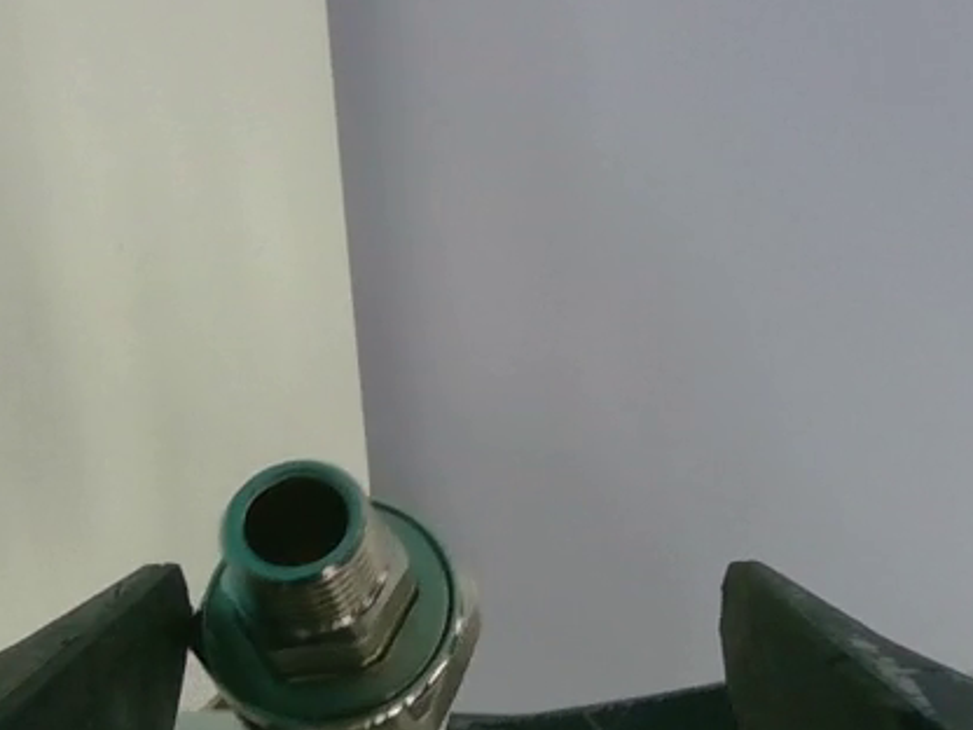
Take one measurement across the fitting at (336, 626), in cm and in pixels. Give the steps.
Physical size ~ 3.8 cm
Endpoints: (209, 584), (464, 669)
Size in the image = sqrt((464 - 209)**2 + (669 - 584)**2) = 269 px
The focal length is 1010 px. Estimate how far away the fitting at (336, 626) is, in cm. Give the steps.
Distance = focal length * physical size / size in the image = 1010 * 3.8 / 269 = 14.3 cm
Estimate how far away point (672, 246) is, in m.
0.725
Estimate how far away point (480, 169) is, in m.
0.749
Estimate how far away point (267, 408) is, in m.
0.626
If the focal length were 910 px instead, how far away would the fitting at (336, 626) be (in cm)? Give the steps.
Distance = focal length * physical size / size in the image = 910 * 3.8 / 269 = 12.9 cm
